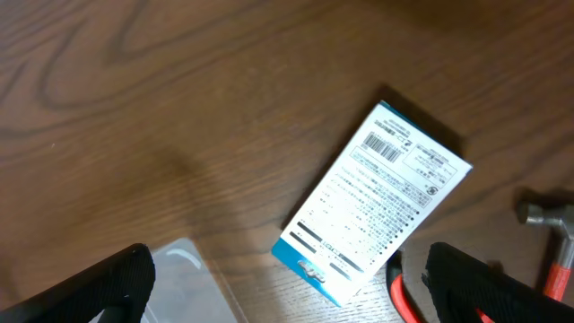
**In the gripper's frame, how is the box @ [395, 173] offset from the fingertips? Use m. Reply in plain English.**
In the end effector's own frame, reaching the box @ [395, 173] takes a move of 0.078 m to the right, 0.023 m down and 0.112 m forward.

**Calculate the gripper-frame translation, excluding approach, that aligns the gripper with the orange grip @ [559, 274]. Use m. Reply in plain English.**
Move 0.190 m to the right and 0.084 m down to align with the orange grip @ [559, 274].

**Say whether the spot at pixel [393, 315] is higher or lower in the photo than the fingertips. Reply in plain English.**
The spot at pixel [393, 315] is lower in the photo.

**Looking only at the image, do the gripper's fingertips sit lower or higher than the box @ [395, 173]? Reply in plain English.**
The gripper's fingertips are lower in the image.

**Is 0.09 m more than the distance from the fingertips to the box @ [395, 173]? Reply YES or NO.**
NO

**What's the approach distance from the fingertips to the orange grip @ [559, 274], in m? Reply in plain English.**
Close to 0.079 m.

